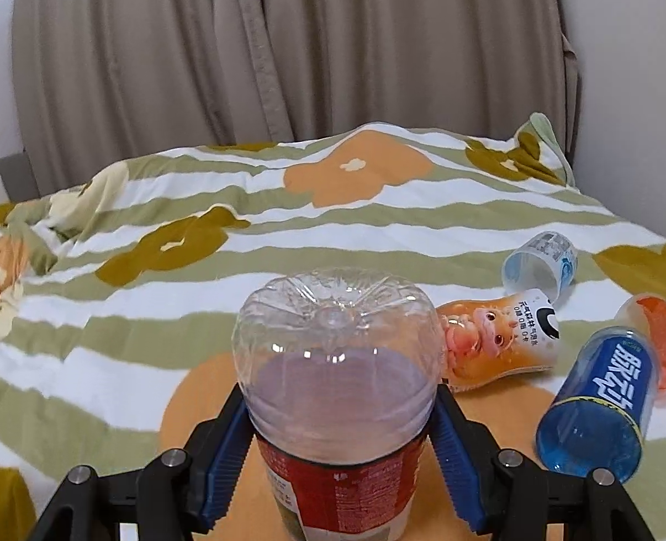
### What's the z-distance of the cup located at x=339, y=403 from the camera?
82 millimetres.

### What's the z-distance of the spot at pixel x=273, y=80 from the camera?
792 millimetres.

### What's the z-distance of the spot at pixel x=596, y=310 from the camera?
227 millimetres.

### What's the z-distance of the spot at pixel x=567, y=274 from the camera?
248 millimetres.

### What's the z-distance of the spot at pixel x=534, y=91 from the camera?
811 millimetres.

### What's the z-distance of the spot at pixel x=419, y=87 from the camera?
862 millimetres.

